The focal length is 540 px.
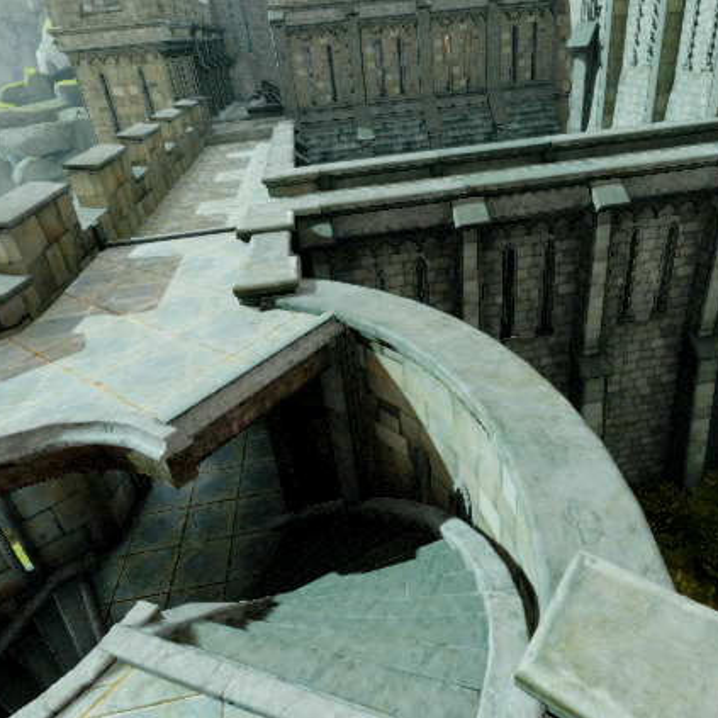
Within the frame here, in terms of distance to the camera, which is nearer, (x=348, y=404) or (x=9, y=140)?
(x=348, y=404)

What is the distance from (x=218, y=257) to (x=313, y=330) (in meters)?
3.89

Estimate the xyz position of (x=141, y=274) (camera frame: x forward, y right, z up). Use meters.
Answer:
(9.70, -3.79, 1.52)

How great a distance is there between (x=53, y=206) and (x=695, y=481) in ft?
58.0

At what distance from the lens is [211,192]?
15820 mm

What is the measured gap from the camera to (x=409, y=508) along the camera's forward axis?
7.60 metres

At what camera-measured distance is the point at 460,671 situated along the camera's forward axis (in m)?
3.80

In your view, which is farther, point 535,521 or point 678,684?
point 535,521

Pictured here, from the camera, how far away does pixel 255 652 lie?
379cm

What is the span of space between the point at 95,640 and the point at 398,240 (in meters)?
9.25

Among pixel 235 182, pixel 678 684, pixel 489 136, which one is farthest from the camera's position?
pixel 489 136

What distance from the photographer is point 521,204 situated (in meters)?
12.0

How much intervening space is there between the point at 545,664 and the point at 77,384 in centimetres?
592

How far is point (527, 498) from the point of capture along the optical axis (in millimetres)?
4196

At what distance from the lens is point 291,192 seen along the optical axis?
1448cm

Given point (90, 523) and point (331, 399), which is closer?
point (331, 399)

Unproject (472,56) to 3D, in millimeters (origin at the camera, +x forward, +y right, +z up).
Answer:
(24234, 5341, 14159)

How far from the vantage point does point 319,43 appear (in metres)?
23.4

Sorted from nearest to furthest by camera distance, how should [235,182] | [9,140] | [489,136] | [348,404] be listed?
[348,404]
[235,182]
[489,136]
[9,140]

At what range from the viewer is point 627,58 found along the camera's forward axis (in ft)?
63.9

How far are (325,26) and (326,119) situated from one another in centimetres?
387

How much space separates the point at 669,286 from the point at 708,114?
19.8 ft

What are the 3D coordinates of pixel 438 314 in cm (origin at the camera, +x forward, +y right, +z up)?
(686, 103, 58)
